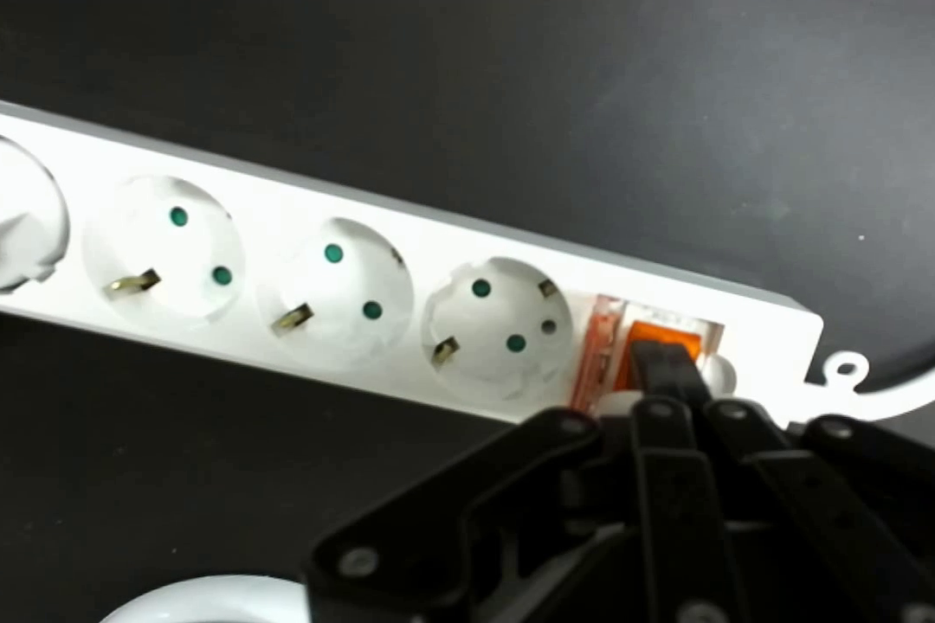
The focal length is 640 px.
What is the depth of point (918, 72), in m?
0.193
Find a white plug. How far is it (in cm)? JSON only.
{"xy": [29, 223], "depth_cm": 15.1}
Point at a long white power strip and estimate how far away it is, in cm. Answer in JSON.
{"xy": [176, 247], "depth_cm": 17.4}
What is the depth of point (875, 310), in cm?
21.0
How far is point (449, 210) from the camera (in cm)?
19.7
